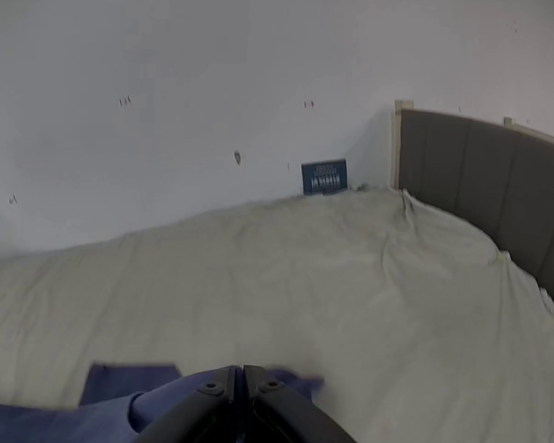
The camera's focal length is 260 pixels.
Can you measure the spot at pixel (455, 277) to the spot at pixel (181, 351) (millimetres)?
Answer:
around 524 millimetres
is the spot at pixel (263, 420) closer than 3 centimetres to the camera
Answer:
no
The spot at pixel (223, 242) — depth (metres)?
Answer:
around 0.685 metres
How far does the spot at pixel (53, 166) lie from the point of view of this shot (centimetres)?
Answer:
around 73.8 centimetres
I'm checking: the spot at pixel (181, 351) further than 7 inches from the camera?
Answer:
yes
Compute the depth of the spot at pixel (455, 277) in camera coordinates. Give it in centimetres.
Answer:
around 44.1 centimetres
